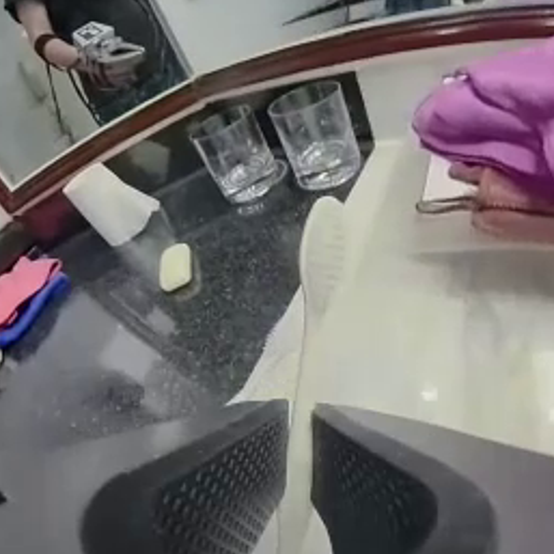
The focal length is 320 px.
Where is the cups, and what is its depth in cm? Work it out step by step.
Position in the image: (236, 151)
Opposite edges: (210, 172), (263, 139)
Size in pixels = sqrt((263 - 210)^2 + (172 - 139)^2) = 62 px
Real size ≈ 7.1 cm
Distance from the camera = focal length * real size / size in pixels = 320 * 7.1 / 62 = 36.6 cm
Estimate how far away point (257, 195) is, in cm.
37.6
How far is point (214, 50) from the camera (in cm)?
80.6
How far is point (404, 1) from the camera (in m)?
0.737
